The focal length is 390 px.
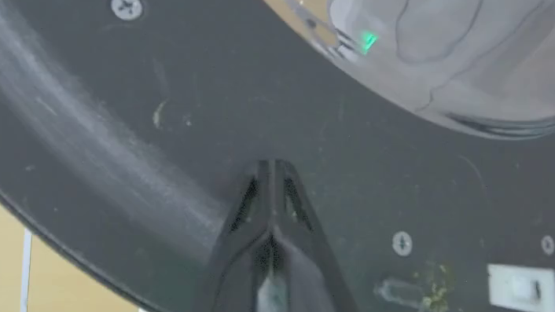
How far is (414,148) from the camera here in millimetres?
132

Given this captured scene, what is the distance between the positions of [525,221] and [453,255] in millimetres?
39

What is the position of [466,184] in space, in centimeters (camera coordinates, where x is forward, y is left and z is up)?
(13.7, -6.6, -1.0)

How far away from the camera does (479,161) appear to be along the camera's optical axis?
142mm

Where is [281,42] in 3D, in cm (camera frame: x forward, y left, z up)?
(11.9, -0.1, 3.5)

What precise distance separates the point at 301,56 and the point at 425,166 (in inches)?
2.20

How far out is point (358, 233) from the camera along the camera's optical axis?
0.378ft

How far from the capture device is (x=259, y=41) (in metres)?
0.12

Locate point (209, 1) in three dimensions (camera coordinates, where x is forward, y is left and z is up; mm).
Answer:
(111, 20, 45)

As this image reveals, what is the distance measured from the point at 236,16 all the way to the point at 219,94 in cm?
2.5

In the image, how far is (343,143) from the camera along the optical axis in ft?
0.39

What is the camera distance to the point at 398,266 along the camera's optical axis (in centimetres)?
12.0

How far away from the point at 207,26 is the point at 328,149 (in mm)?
51

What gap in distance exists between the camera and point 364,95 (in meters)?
0.13

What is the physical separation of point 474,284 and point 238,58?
107 millimetres

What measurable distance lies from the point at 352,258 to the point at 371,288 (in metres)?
0.01

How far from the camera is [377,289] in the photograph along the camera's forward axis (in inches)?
4.59

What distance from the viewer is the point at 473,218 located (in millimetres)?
135
